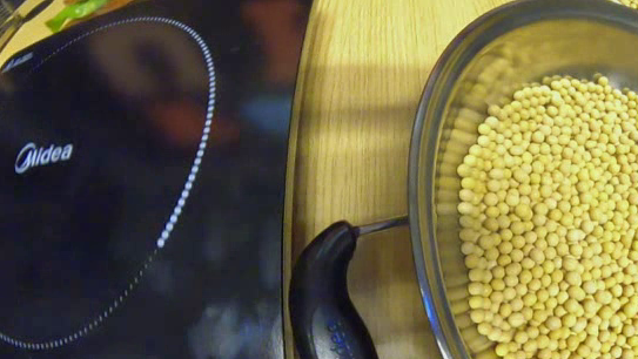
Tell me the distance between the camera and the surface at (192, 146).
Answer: Around 15.0 centimeters
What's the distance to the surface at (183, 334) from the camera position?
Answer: Around 12.2 centimeters
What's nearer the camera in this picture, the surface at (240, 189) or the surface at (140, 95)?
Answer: The surface at (240, 189)
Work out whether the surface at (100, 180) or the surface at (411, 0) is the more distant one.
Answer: The surface at (411, 0)
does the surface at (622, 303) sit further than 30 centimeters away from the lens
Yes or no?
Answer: No
